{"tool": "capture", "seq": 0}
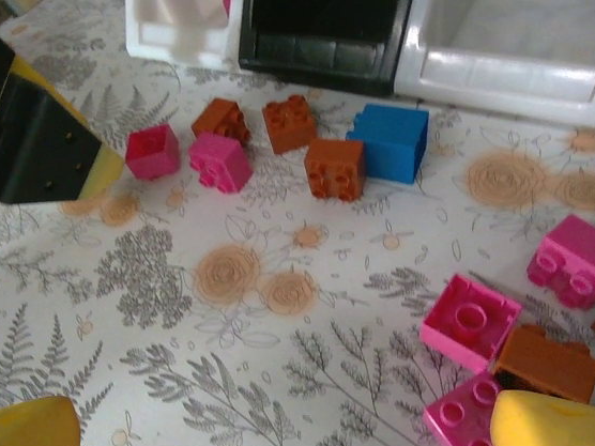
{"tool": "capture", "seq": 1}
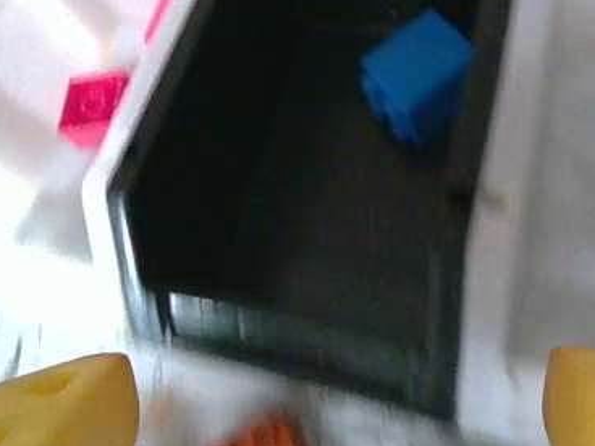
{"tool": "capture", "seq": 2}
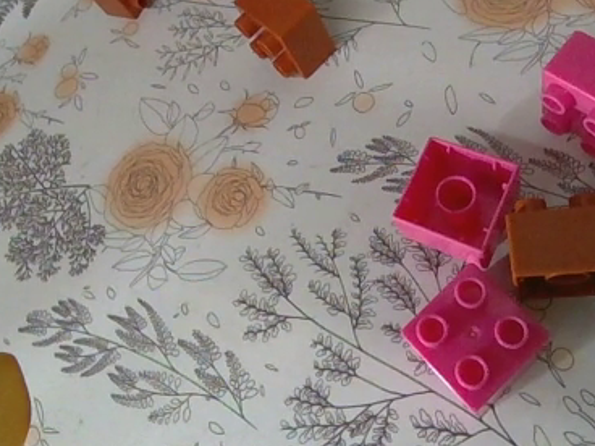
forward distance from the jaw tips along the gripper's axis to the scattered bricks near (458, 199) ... 10.9 cm
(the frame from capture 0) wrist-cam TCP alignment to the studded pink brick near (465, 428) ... Right 7.2 cm and down 5.8 cm
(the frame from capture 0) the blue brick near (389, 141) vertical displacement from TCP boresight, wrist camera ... Up 3.1 cm
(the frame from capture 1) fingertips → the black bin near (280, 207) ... 18.5 cm
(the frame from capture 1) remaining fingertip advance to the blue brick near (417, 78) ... 17.0 cm
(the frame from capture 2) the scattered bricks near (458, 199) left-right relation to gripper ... Right
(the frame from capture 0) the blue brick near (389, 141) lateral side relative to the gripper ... Right
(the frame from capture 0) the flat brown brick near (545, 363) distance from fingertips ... 12.0 cm
